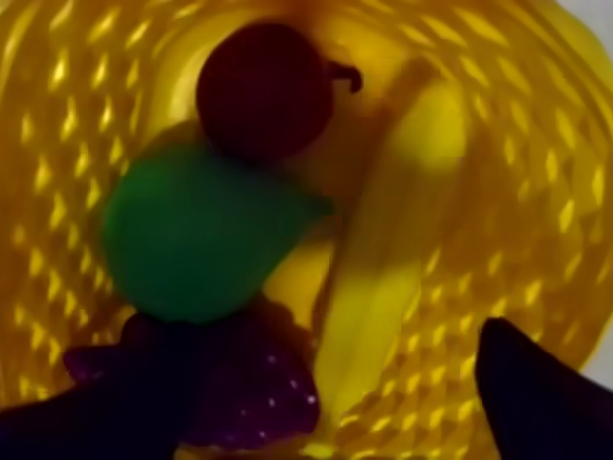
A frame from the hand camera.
Query: Estimate the distance between the camera and the green pear at (195,233). Use metres. Just the number.
Result: 0.146
Query: How far does the banana lie from the point of view of this shot in metres? Just the number.
Result: 0.184
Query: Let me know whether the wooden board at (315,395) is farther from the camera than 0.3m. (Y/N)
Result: Not in this picture.
Query: Which is at a greater distance from the camera, the spot at (168,48) or the spot at (409,381)?
Result: spot at (409,381)
Query: Give the pixel coordinates of the yellow basket.
Result: (567,184)
Query: depth of the spot at (360,394)
Use metres. Just the number.
Result: 0.201
